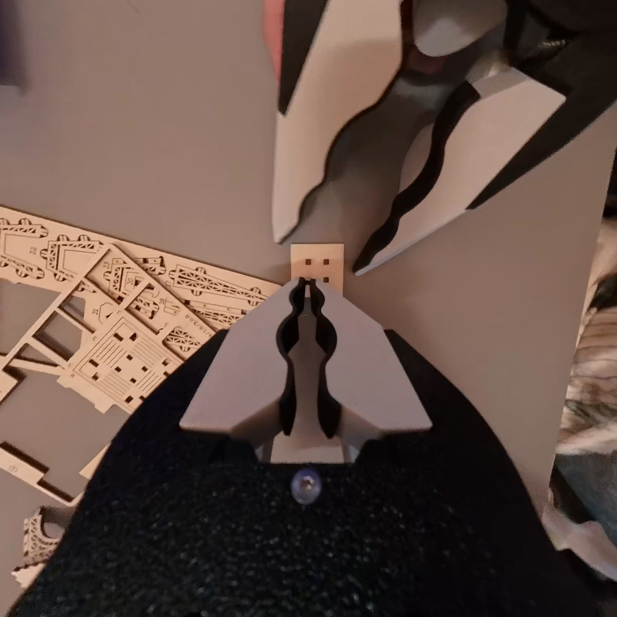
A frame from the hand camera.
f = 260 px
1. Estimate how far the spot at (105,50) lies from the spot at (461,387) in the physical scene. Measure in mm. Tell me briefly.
Estimated: 284 mm.
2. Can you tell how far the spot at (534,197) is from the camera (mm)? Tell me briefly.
159 mm or so.
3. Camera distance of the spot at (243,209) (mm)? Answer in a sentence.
The spot at (243,209) sits about 148 mm away.
